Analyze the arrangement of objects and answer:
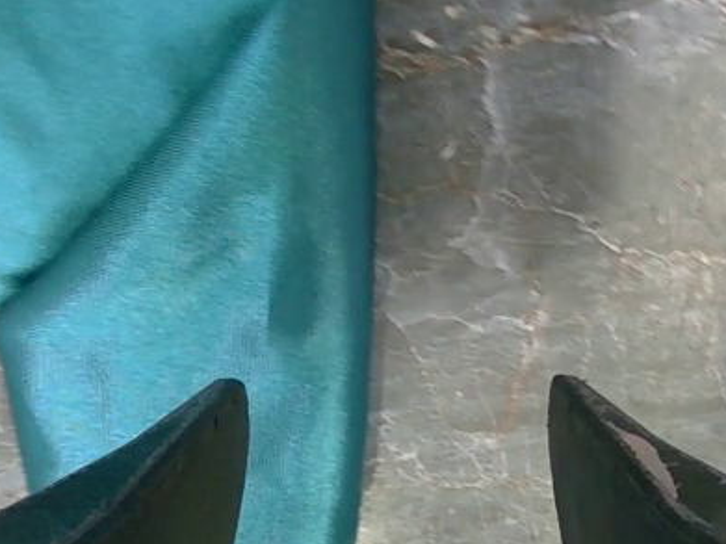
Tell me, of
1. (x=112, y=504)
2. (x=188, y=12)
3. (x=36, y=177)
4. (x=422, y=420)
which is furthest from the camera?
(x=422, y=420)

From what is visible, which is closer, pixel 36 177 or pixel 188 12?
pixel 188 12

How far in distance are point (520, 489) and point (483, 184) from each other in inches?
3.28

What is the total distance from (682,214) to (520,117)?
0.122 feet

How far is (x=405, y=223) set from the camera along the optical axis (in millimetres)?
166

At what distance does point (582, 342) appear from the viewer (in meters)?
0.17

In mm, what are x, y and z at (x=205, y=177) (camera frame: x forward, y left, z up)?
(160, 31, 18)

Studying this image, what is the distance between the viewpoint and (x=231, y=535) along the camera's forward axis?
0.13 metres

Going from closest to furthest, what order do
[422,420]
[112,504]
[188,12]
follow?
[112,504] → [188,12] → [422,420]

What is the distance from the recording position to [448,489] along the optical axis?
0.20 metres

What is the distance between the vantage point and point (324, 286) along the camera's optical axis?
170 millimetres

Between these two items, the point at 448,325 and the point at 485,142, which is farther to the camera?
the point at 448,325

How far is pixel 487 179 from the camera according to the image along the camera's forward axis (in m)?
0.16

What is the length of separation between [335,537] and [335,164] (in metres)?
0.10

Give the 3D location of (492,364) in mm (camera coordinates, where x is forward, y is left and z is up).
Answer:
(180, -30, -21)

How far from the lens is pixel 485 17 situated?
142 millimetres

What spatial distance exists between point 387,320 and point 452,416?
0.03 meters

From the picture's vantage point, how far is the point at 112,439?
0.19m

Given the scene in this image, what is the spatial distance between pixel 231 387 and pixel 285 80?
0.06m

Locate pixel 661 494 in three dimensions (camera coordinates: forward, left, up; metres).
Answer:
(0.088, -0.034, -0.025)

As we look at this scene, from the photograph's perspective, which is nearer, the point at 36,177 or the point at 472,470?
the point at 36,177

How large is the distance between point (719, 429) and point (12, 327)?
0.16 meters

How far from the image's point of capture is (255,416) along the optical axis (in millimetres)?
182
